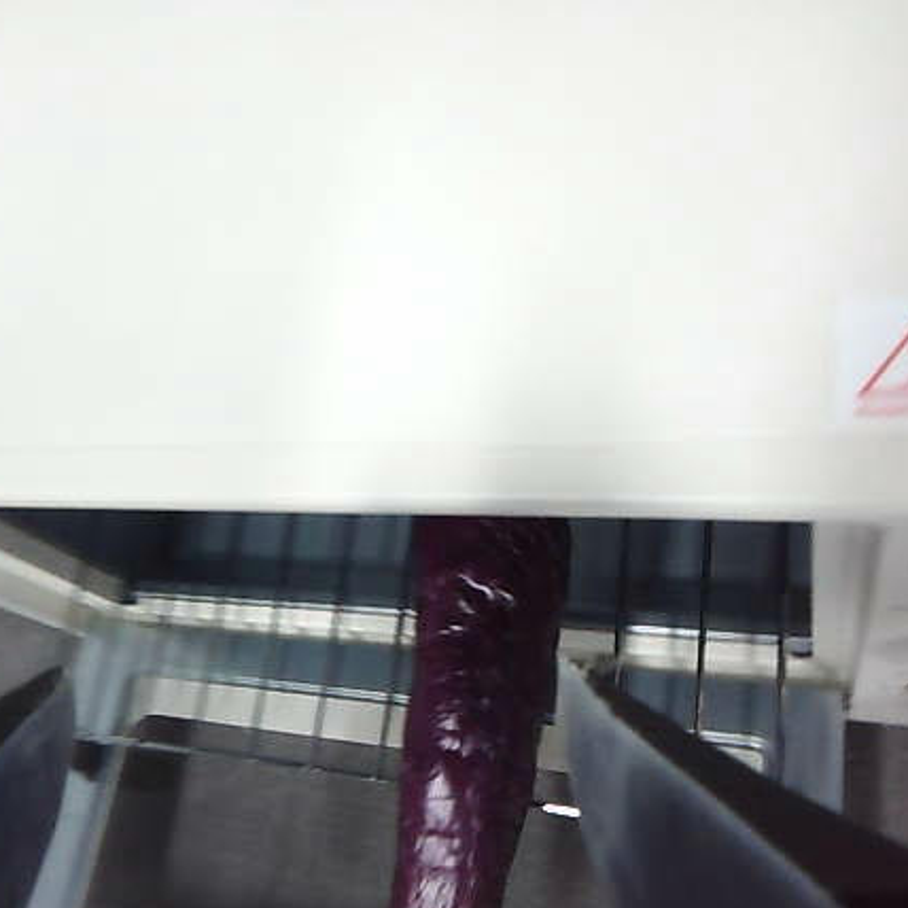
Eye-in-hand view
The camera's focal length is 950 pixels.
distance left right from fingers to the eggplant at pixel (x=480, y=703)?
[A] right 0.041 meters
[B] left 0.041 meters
A
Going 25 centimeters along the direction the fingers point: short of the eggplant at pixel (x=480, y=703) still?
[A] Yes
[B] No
B
